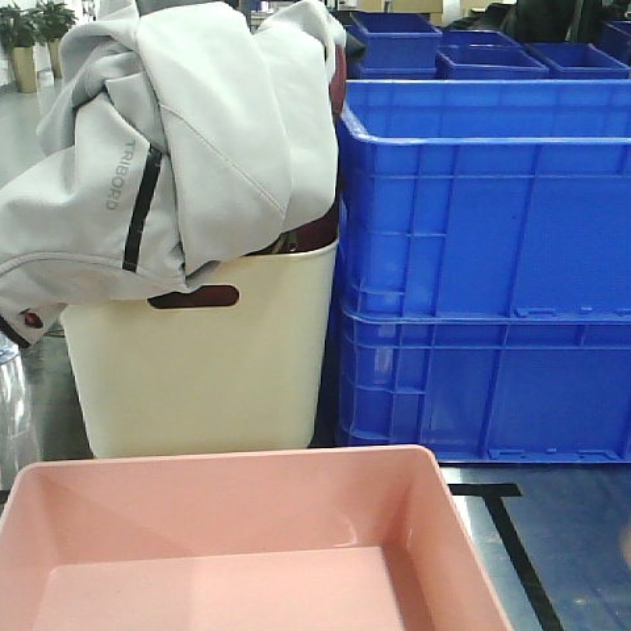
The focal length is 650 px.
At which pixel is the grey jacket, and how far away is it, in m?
(179, 141), 0.410 m
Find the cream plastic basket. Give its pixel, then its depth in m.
(250, 373), 0.586 m
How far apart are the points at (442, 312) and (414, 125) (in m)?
0.327
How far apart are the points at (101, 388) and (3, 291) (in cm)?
16.8
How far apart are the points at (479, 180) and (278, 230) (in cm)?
18.4
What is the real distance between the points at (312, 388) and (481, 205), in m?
0.223
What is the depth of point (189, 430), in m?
0.609
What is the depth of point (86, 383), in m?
0.593
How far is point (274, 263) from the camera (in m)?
0.538
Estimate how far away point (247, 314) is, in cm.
55.9
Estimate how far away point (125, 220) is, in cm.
42.6
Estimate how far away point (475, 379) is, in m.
0.612
